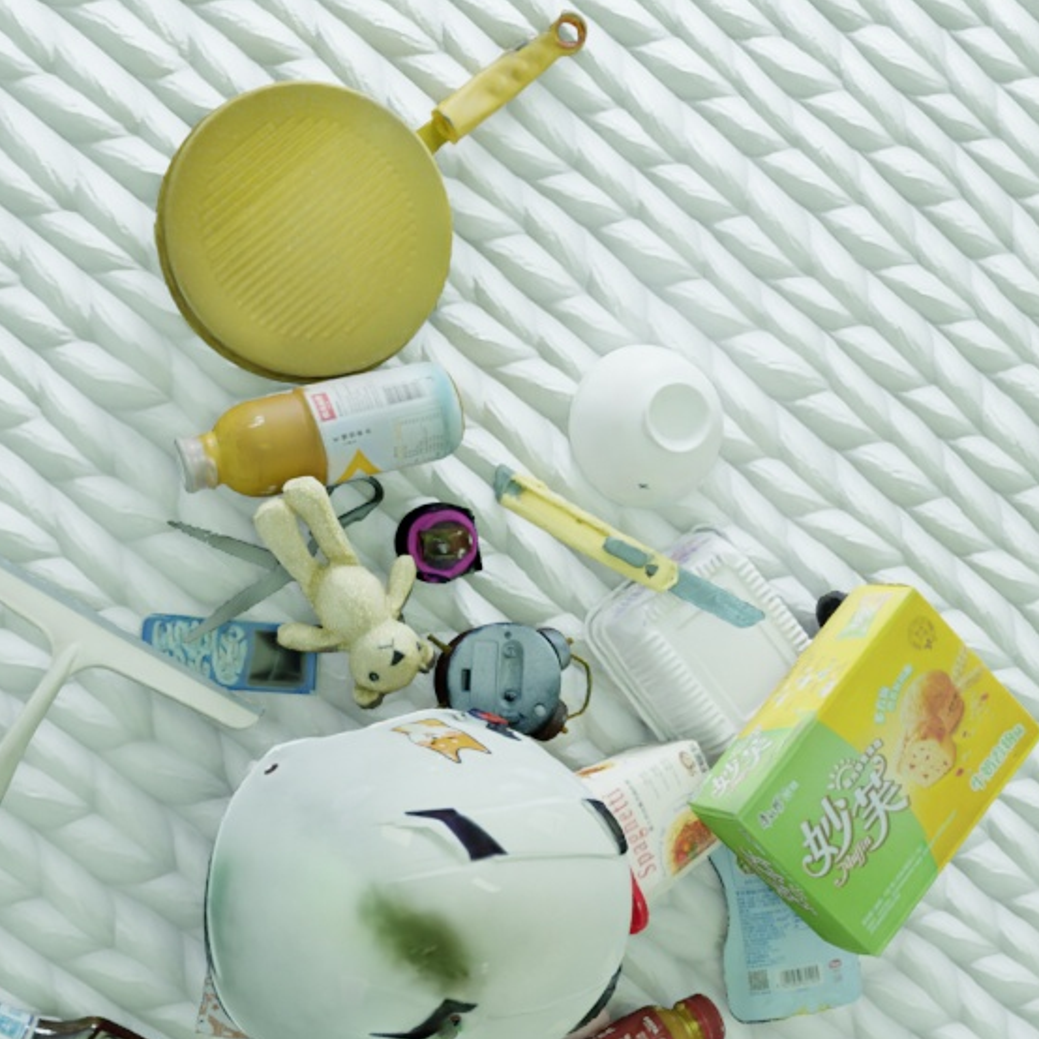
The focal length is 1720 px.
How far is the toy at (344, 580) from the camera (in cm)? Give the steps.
Endpoints: (254, 515), (432, 664)
Actual size ≈ 15.2 cm
Apparent size = √((432 − 254)² + (664 − 515)²) = 232 px
Depth = focal length × actual size ÷ apparent size = 1720 × 15.2 ÷ 232 = 112.7 cm
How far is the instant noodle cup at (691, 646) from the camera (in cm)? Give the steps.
Endpoints: (618, 587), (737, 734)
Actual size ≈ 13.5 cm
Apparent size = √((737 − 618)² + (734 − 587)²) = 189 px
Depth = focal length × actual size ÷ apparent size = 1720 × 13.5 ÷ 189 = 122.9 cm
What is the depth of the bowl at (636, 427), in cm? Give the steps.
Endpoints: (646, 344), (646, 508)
Actual size ≈ 11.5 cm
Apparent size = 508 − 344 = 164 px
Depth = focal length × actual size ÷ apparent size = 1720 × 11.5 ÷ 164 = 120.6 cm
